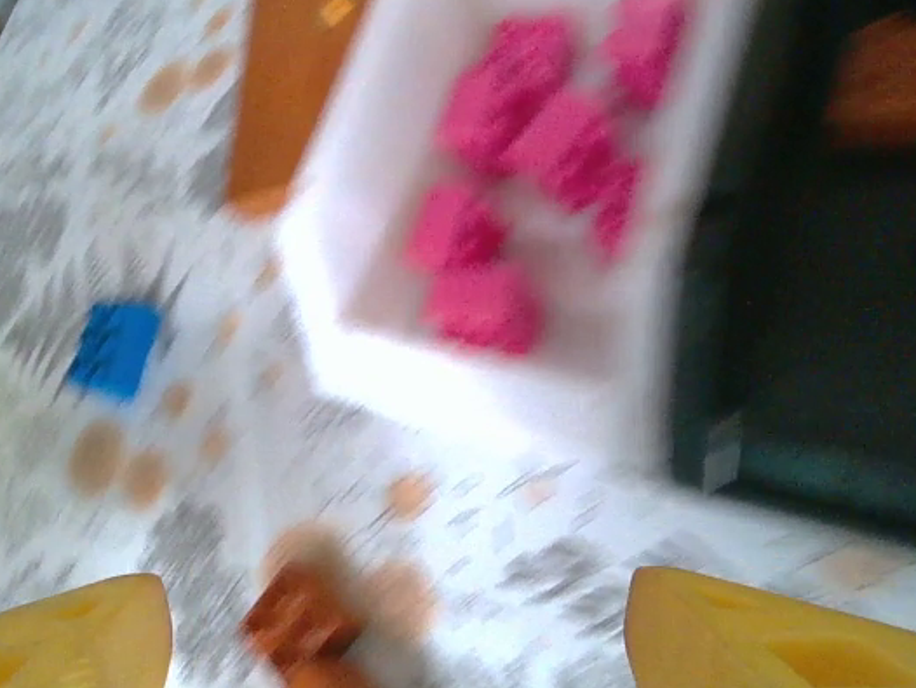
If this photo were flipped vertically, top to bottom, would the blue lego @ (x=119, y=337) be on the right or left side of the orange-brown lego @ (x=298, y=624)? Format: JSON

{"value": "left"}

If a robot cleared objects in order of distance from the camera, nearest first, would the orange-brown lego @ (x=298, y=624) be cleared before the blue lego @ (x=119, y=337)? Format: JSON

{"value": "yes"}

If depth is the z coordinate along the optical axis, pointing away from the lens, is the depth of the orange-brown lego @ (x=298, y=624) higher than that of the blue lego @ (x=119, y=337)? Format: JSON

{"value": "no"}

Turn this picture through a half turn: is the orange-brown lego @ (x=298, y=624) then on the left or right of it? Format: JSON

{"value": "right"}

Which side of the frame, right or left, is free of the blue lego @ (x=119, y=337)? Format: JSON

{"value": "right"}

In top-left-origin pixel coordinates, would checking whether the y of the blue lego @ (x=119, y=337) exceeds the y of the orange-brown lego @ (x=298, y=624) return true? Format: JSON

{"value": "no"}

